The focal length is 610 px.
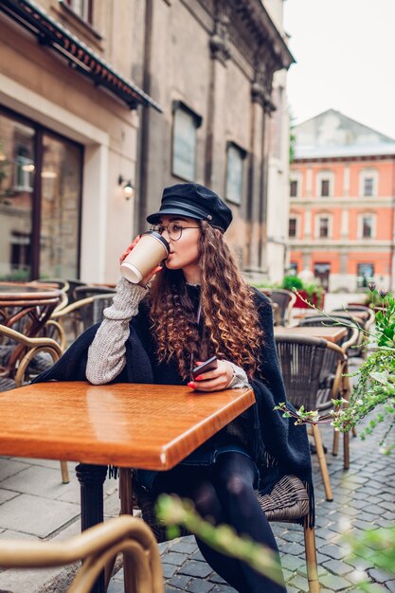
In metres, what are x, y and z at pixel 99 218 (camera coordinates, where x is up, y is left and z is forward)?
(1.20, 1.50, 9.44)

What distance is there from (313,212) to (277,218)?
26.5 metres

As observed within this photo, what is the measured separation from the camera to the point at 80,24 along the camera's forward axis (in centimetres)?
884

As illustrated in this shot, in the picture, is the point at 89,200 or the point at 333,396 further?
the point at 89,200

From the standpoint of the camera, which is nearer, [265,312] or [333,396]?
[265,312]

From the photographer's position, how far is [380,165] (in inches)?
1892

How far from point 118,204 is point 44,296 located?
23.2 ft

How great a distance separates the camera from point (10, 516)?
8.80ft

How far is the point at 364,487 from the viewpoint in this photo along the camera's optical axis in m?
3.54

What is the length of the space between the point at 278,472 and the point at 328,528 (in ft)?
3.41

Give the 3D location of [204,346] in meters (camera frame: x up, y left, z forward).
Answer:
(-0.17, -0.02, 2.12)

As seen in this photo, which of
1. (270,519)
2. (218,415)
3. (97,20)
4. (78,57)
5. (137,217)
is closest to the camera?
(218,415)

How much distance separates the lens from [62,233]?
920cm

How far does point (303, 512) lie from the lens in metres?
1.97

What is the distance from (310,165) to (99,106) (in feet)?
136

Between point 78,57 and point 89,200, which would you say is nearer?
point 78,57

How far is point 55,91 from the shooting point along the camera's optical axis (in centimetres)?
816

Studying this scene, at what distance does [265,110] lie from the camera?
18.9 meters

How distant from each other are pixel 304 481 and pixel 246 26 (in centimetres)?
1692

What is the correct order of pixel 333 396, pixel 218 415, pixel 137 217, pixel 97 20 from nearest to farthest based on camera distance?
1. pixel 218 415
2. pixel 333 396
3. pixel 97 20
4. pixel 137 217

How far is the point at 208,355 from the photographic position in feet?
6.92

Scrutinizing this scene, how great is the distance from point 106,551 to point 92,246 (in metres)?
8.84

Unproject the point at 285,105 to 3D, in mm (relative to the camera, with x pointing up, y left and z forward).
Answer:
(7417, -3423, 23891)
